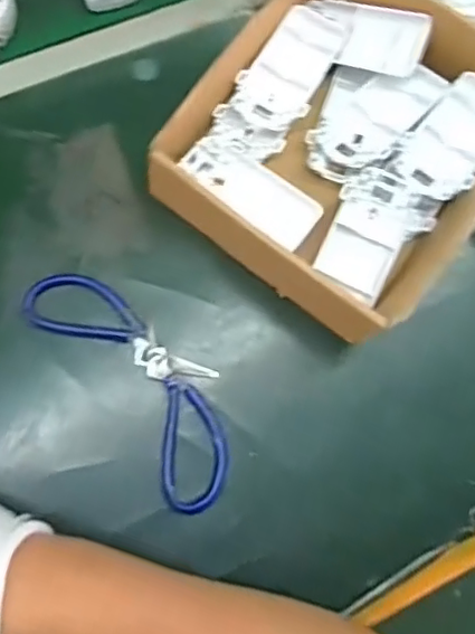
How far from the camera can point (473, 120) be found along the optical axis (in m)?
0.441

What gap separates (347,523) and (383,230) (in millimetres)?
183

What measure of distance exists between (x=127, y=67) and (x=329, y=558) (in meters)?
0.351

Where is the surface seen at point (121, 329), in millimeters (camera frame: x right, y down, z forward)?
(-76, 7, 420)

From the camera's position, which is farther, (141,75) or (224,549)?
(141,75)

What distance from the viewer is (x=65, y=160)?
17.21 inches

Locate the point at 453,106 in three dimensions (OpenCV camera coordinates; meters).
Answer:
(0.149, -0.146, 0.446)

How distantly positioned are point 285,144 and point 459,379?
0.193 meters

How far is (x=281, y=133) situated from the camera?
44.2 cm

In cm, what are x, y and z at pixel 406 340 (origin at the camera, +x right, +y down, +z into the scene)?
(10.8, 1.3, 43.6)

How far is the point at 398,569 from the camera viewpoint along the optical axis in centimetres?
42.0

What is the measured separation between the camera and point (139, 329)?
42.0 cm

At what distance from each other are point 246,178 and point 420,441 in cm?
20.1

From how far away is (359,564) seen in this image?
0.418m

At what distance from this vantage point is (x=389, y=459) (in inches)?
16.77

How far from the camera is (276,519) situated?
1.376ft

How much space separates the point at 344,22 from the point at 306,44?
0.130 ft

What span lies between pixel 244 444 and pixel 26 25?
1.152 feet

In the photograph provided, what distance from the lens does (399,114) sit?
0.445m
